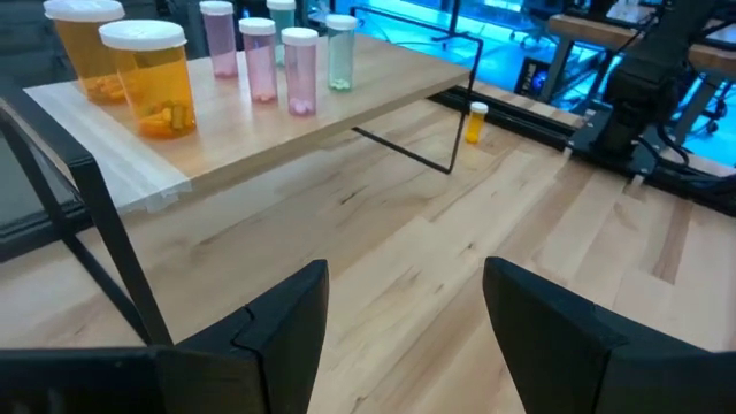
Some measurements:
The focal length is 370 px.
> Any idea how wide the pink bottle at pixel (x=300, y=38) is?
2.3 centimeters
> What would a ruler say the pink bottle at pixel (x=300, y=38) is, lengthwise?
6.4 centimeters
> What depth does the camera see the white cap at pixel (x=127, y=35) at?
21.5 centimeters
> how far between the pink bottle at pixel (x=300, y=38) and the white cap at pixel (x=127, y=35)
10.6 centimeters
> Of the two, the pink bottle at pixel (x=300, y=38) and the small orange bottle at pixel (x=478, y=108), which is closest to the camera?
The pink bottle
